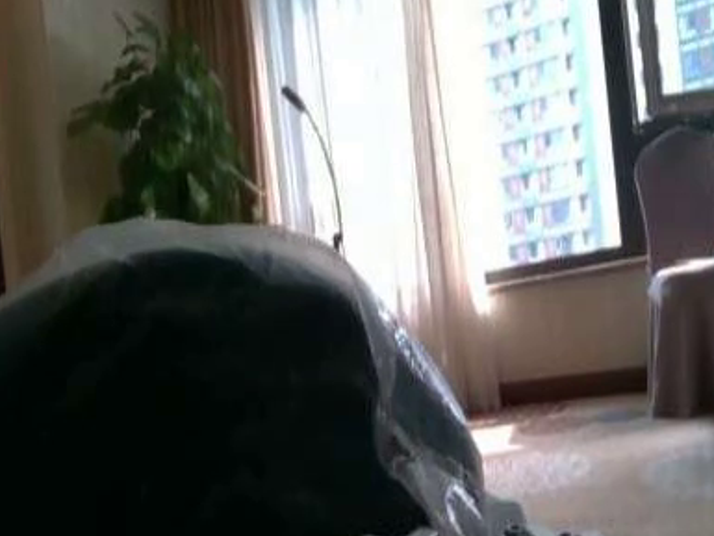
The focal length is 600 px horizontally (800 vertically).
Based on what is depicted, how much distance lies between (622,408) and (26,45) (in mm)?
2995

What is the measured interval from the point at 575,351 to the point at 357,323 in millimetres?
2798

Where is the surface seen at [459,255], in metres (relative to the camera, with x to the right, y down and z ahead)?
(0.517, -0.047, 3.021)

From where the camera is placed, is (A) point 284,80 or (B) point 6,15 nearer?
(B) point 6,15

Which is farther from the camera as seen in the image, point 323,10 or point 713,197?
point 323,10

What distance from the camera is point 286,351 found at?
23.0 cm

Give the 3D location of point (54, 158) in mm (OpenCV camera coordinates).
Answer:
(-1393, -374, 3023)

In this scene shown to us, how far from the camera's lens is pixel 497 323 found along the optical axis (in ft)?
9.881

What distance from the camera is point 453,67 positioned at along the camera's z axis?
314.5 cm

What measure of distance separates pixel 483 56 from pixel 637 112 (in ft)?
2.694

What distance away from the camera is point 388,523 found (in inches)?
8.40

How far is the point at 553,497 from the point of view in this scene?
1554 millimetres

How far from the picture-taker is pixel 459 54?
3.175 metres

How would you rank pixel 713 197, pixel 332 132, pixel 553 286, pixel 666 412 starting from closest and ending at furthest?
pixel 666 412 < pixel 713 197 < pixel 553 286 < pixel 332 132

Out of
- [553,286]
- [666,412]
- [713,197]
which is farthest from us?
[553,286]

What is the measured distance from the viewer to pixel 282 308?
23.2 cm

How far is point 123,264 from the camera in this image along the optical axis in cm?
23.0

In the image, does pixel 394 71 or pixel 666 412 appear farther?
pixel 394 71

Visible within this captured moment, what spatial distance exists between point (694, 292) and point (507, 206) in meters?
1.154

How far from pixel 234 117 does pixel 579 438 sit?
7.880 feet

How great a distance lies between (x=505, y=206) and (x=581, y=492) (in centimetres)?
173.0

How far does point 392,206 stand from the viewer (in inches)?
126.53

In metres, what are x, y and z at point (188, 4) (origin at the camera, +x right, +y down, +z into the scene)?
(-0.972, -1.148, 3.764)
